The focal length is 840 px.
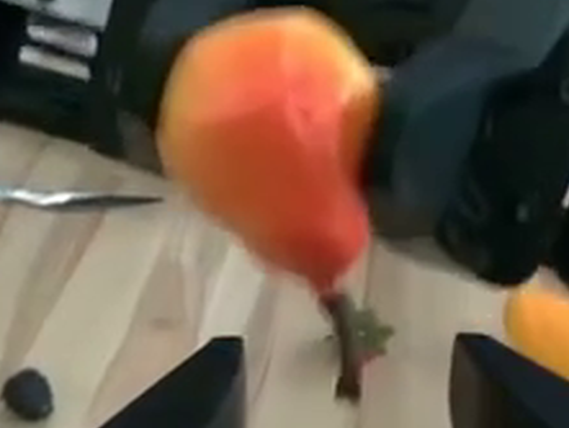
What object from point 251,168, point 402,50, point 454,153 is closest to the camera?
point 251,168

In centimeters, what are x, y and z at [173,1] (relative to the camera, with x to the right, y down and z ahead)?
(-1.7, -3.3, 13.2)

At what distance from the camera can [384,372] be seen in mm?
510

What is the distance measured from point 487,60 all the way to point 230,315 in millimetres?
405

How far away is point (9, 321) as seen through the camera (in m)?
0.47

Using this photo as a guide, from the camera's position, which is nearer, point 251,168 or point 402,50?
point 251,168

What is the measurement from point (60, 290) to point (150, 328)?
0.06 m

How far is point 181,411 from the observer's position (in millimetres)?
82

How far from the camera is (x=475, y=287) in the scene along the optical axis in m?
0.61

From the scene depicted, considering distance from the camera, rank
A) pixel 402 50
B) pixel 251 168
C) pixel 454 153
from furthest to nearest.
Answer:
pixel 402 50, pixel 454 153, pixel 251 168

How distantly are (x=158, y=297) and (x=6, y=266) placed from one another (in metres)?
0.09

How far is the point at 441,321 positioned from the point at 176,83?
1.594ft

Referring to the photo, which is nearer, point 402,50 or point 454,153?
point 454,153

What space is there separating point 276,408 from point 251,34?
0.38 meters

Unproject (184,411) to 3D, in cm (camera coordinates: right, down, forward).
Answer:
(-1.0, 1.9, 8.2)

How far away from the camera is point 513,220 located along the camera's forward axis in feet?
0.53

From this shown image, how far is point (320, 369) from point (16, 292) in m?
0.19

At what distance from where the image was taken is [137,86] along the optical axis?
10.7cm

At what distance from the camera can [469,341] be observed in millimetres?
103

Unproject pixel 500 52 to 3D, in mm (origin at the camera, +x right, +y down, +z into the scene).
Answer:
(36, -27, 140)

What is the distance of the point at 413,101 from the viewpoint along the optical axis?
0.10 m

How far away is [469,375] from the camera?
0.314 ft
